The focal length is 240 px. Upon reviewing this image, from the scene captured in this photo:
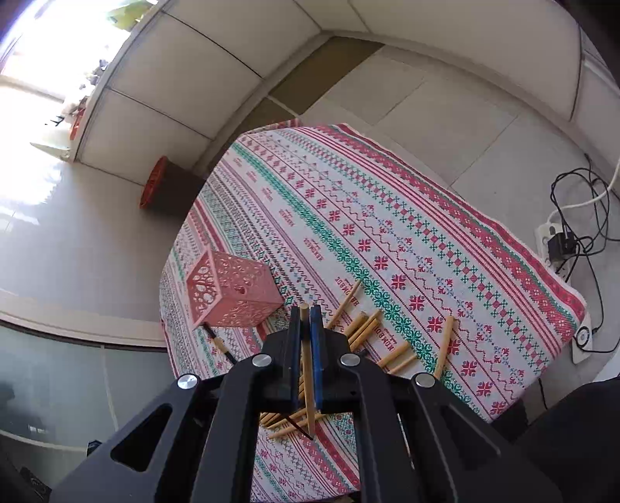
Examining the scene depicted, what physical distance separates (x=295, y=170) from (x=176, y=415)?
355mm

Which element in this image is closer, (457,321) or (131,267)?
(457,321)

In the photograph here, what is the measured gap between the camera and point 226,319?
0.275 meters

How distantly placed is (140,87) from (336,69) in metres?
0.848

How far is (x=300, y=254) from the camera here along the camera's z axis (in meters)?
0.312

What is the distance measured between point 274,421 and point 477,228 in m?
0.346

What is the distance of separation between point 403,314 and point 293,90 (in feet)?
3.433

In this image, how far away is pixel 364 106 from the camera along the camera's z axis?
62.8 centimetres

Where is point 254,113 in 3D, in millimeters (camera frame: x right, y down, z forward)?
(-257, -710, 1020)

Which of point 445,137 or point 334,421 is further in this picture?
point 445,137

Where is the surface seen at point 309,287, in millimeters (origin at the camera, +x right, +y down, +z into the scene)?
(5, 39, 292)

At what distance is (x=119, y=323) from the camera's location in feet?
1.509

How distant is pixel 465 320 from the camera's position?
177 millimetres

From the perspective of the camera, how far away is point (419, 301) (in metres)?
0.210

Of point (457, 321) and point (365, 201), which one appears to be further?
point (365, 201)

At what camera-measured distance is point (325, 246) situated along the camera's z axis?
0.290m

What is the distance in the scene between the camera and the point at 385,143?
563 mm
